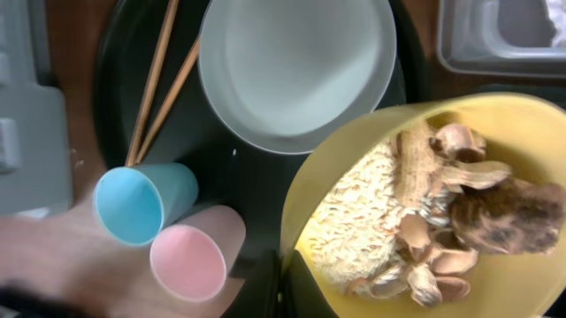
Of the point at (537, 40) and the point at (187, 27), which is a longer way from the camera?
Answer: the point at (187, 27)
How far is the point at (178, 29) from me, looking through this camera? Give it in meters.
Answer: approx. 0.313 m
Less than 0.1 m from the camera: is that where the point at (113, 65) is?
Answer: nope
